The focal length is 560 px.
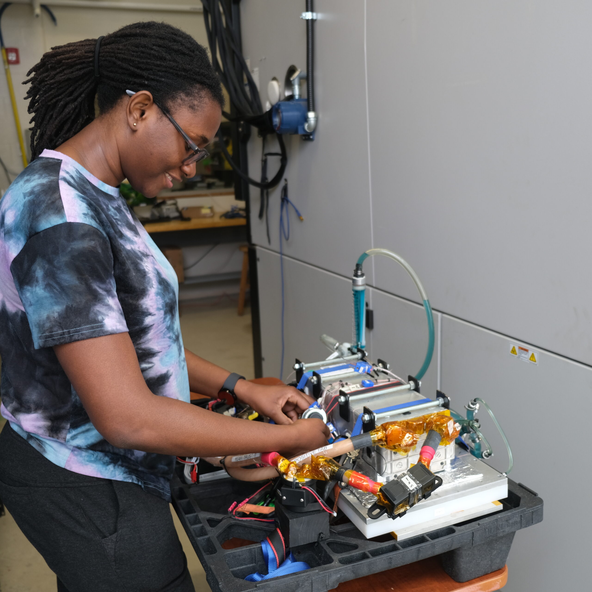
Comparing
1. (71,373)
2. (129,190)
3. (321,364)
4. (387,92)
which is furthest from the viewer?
(129,190)

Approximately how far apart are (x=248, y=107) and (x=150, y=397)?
6.45 feet

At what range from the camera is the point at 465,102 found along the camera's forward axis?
1.37 metres

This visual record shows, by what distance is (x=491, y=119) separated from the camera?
1307 mm

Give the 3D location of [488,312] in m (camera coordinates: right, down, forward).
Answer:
(0.48, 0.04, 1.41)

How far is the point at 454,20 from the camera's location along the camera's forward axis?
136 cm

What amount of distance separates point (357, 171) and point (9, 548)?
196 cm

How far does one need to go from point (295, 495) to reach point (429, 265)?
93cm

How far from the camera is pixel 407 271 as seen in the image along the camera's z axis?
1.19m

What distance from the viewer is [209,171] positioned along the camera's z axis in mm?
5777

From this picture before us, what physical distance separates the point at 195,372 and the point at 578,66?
0.97 metres

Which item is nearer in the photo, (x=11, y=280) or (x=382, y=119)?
(x=11, y=280)

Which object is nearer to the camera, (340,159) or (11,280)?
(11,280)

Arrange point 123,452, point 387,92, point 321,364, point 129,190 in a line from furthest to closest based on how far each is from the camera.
point 129,190 > point 387,92 > point 321,364 > point 123,452

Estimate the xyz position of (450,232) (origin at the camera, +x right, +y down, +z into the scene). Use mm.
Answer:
(409, -168, 1488)

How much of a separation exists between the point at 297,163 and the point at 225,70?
1.85ft

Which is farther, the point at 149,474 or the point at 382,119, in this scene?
the point at 382,119

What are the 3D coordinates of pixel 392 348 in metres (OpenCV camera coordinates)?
(0.31, 0.17, 1.82)

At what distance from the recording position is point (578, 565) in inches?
49.8

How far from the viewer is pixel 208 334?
4.72 meters

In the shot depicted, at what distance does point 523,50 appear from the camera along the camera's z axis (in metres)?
1.19

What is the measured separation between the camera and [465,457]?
0.93m

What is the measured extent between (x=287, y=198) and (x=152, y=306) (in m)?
1.65
